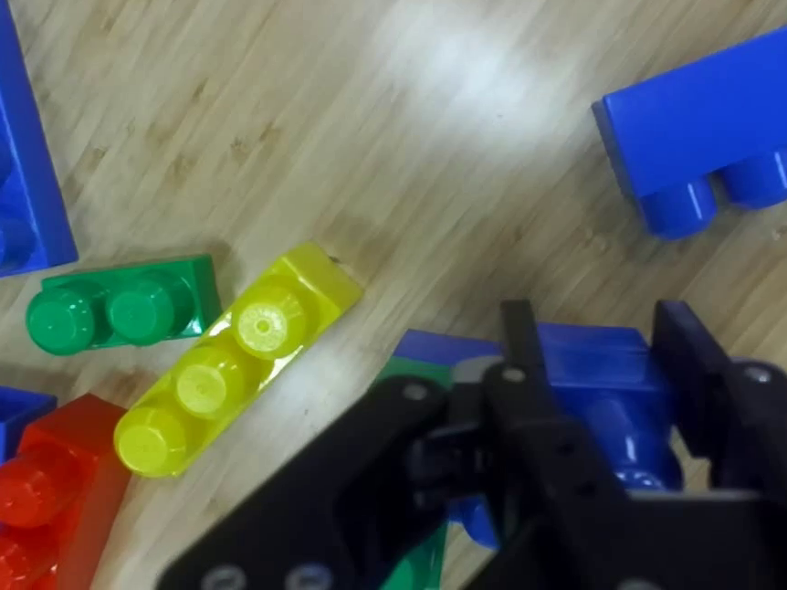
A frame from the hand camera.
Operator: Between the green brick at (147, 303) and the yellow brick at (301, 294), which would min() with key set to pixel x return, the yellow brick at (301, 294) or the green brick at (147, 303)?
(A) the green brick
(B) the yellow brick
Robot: (A) the green brick
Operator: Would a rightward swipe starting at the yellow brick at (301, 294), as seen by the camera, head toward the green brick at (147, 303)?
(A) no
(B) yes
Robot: (A) no
